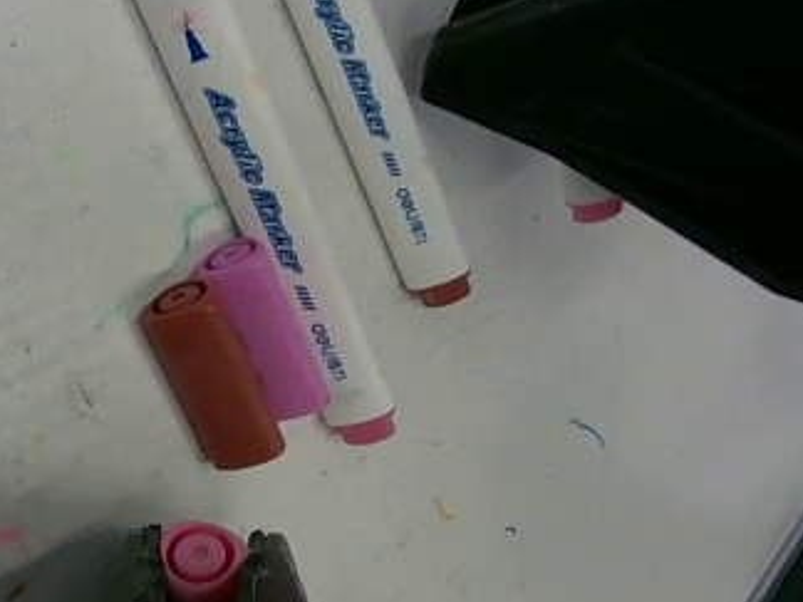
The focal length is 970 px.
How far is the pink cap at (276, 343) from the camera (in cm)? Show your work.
True size ≈ 3.2 cm
Edges: (223, 247), (314, 411)
Size in the image = √((314 − 223)² + (411 − 247)²) = 188 px
Depth = focal length × true size / size in the image = 970 × 3.2 / 188 = 16.5 cm
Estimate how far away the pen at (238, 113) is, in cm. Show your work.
True size ≈ 1.2 cm
Edges: (195, 133), (268, 101)
Size in the image = √((268 − 195)² + (133 − 101)²) = 80 px
Depth = focal length × true size / size in the image = 970 × 1.2 / 80 = 14.6 cm
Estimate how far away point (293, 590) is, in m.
0.119
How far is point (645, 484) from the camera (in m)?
0.302
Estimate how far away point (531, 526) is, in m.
0.249
